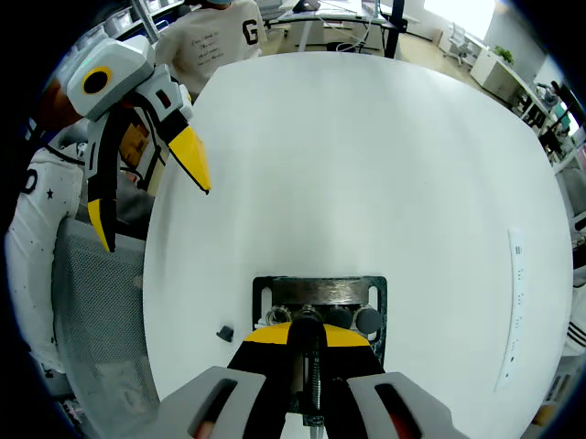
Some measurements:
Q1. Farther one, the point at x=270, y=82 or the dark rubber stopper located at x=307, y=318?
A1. the point at x=270, y=82

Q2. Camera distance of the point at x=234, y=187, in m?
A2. 0.230 m

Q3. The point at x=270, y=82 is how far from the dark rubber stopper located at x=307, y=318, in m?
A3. 0.387 m

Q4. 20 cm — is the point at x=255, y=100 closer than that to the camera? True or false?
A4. false

